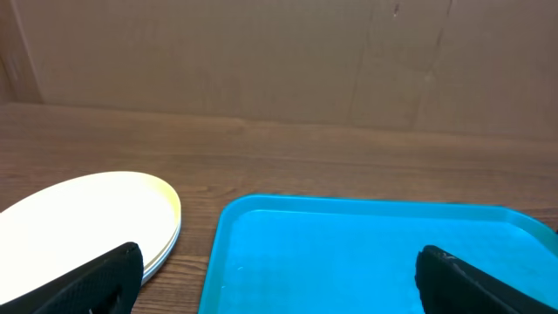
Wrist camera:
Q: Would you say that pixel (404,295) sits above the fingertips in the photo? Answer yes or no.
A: no
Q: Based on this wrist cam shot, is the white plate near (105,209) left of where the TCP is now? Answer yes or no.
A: yes
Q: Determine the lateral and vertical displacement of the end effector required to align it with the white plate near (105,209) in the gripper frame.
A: left: 8.1 inches / down: 5.1 inches
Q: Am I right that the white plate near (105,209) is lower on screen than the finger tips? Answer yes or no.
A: no
